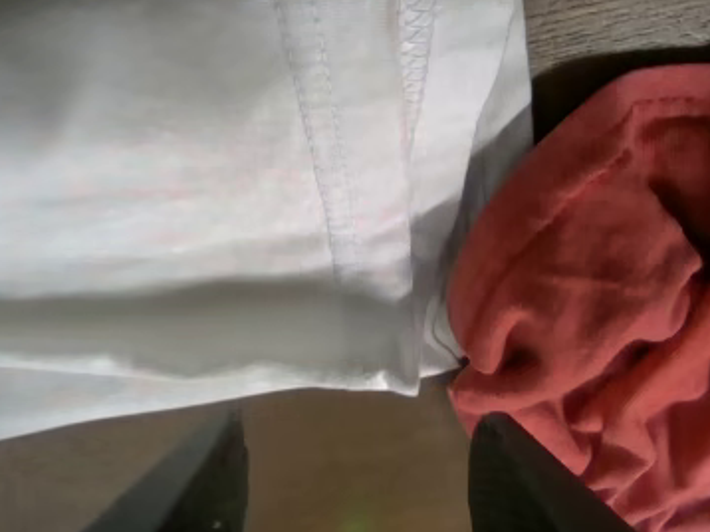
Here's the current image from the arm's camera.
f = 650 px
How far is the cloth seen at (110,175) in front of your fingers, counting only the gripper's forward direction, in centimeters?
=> 4.9 centimetres.
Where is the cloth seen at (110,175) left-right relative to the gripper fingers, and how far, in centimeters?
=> Left 5.0 centimetres.
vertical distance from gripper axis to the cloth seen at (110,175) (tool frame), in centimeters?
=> Up 2.3 centimetres.
